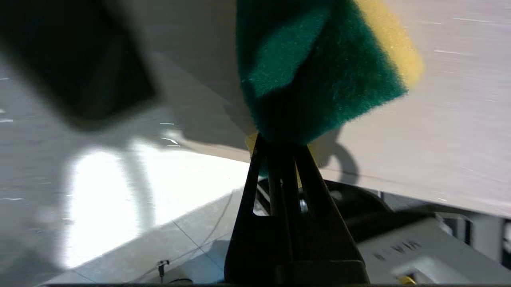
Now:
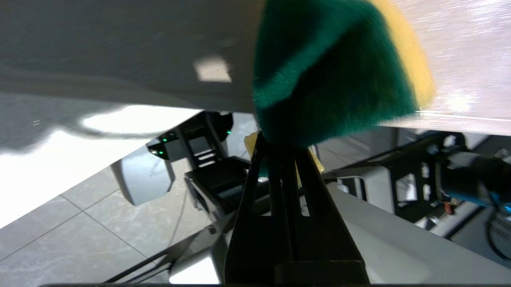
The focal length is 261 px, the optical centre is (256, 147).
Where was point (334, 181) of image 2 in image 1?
[432, 217]
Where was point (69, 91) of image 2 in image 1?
[208, 122]
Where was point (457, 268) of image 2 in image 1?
out of view
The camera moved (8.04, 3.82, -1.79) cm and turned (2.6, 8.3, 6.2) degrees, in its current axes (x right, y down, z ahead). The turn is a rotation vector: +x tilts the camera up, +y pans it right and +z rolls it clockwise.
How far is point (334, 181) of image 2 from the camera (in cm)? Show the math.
Same point in image 1: (432, 217)
Lens distortion: small
Corrected for the turn = (432, 217) rotated by (-2.6, -8.3, -6.2) degrees = (390, 207)
Shift in x = 390 - 334 = 56 px
Pixels from centre = 390 - 256 = 134 px
Depth = (focal length × move right - pixels from centre × move ahead) / shift = (261 × 8.04 - 134 × (-1.79)) / 56 = (2098.44 - (-239.86)) / 56 = 2338.3 / 56 = 41.8 cm
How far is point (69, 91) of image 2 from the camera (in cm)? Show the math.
Same point in image 1: (208, 122)
Lens distortion: small
Corrected for the turn = (208, 122) rotated by (-2.6, -8.3, -6.2) degrees = (166, 141)
Shift in x = 166 - 69 = 97 px
Pixels from centre = 166 - 256 = -90 px
Depth = (focal length × move right - pixels from centre × move ahead) / shift = (261 × 8.04 - (-90) × (-1.79)) / 97 = (2098.44 - 161.1) / 97 = 1937.34 / 97 = 20.0 cm
